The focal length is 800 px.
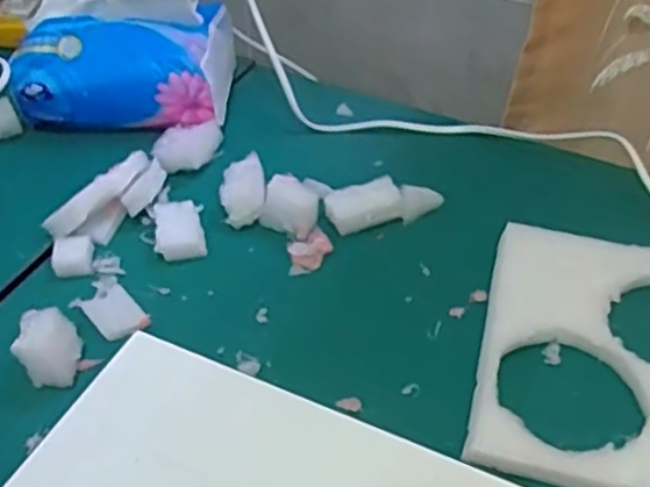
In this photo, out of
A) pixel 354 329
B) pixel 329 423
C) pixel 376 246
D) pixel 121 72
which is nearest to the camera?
pixel 329 423

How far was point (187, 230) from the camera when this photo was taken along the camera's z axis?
534 mm

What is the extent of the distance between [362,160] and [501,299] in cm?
17.0

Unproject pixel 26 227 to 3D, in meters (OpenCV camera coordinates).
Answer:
(-0.202, -0.011, 0.542)

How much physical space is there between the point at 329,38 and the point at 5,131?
344 mm

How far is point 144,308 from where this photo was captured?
0.50 m

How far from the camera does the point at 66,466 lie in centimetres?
39.8

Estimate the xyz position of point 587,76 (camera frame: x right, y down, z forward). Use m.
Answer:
(0.226, -0.144, 0.699)

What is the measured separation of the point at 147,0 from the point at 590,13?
0.35 meters

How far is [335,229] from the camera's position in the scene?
54.5cm

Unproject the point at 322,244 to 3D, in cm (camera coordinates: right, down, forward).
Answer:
(-0.2, 0.1, 53.8)

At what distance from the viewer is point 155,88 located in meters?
0.60

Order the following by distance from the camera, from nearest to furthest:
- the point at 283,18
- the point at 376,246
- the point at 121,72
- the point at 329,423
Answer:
the point at 329,423 → the point at 376,246 → the point at 121,72 → the point at 283,18

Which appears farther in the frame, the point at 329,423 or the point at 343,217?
the point at 343,217

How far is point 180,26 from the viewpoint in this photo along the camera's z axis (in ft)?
1.98

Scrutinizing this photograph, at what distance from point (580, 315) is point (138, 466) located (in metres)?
0.27

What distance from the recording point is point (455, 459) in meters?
0.41

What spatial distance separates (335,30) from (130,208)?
0.35m

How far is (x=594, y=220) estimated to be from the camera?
0.54m

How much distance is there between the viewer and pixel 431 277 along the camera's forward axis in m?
0.52

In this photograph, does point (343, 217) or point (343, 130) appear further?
point (343, 130)

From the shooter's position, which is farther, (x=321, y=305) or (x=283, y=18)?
(x=283, y=18)

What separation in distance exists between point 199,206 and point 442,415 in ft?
0.74
